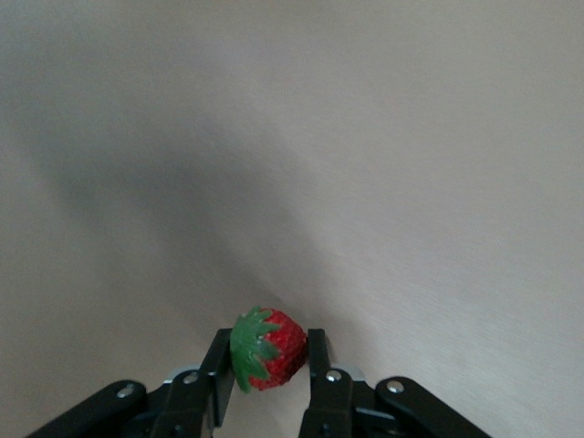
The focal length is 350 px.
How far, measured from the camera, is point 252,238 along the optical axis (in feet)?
0.549

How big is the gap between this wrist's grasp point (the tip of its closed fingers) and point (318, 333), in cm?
2.6

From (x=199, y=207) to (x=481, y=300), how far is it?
0.448ft

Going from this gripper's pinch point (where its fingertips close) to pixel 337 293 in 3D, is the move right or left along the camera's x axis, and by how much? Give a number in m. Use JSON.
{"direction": "right", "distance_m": 0.030}

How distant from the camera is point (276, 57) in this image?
0.581ft

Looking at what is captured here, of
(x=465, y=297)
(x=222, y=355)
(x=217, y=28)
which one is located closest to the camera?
(x=222, y=355)

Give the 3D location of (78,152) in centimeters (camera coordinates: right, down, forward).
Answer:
(-11.2, -3.5, 18.1)

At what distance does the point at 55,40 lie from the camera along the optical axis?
0.191m

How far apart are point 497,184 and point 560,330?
0.226 feet

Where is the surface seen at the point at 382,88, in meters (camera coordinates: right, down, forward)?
(0.043, -0.064, 0.171)

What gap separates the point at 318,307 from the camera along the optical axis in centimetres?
16.1

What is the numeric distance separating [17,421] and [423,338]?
196mm

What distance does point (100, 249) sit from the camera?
0.172 metres

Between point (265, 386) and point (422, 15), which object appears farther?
point (422, 15)

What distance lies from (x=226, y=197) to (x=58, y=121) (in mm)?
101

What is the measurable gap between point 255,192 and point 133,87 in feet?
0.284

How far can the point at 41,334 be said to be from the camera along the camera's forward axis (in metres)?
0.171

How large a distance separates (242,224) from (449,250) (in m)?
0.096

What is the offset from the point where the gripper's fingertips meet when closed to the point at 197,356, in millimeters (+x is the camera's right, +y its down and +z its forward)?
(-34, 4, 0)

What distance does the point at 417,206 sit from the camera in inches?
6.42

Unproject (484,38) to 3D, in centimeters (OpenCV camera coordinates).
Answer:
(9.3, -8.8, 17.0)

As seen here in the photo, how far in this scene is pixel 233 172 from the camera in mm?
172

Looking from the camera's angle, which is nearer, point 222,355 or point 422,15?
point 222,355

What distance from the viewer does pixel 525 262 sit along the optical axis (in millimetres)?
157

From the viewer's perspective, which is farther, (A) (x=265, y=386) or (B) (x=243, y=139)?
(B) (x=243, y=139)

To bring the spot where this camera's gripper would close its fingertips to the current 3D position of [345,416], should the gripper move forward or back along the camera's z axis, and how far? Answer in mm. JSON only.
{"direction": "back", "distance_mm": 73}

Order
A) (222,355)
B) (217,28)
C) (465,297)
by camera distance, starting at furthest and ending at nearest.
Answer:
(217,28) > (465,297) > (222,355)
